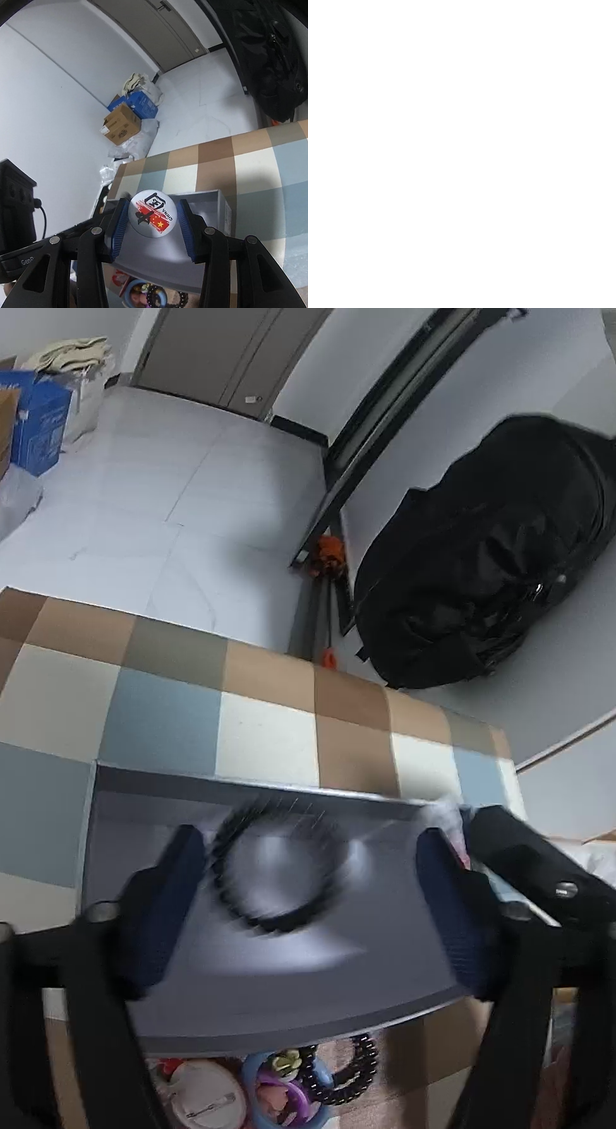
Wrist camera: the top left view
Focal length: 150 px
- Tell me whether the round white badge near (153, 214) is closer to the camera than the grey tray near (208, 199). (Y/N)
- Y
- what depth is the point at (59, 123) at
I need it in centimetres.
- Roughly 90.0 centimetres
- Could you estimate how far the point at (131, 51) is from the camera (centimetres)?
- Roughly 180.3 centimetres
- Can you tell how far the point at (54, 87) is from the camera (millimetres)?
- Roughly 876 millimetres
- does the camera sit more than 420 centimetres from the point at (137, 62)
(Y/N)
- N
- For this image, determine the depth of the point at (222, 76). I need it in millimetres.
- Roughly 1114 millimetres
